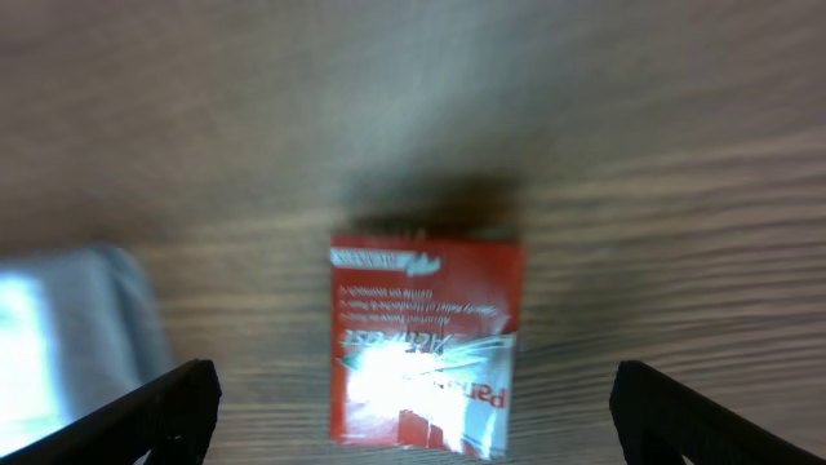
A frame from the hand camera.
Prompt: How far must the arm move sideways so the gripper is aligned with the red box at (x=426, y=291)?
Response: 0.6 centimetres to the right

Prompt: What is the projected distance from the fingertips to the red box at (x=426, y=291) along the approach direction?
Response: 5.8 centimetres

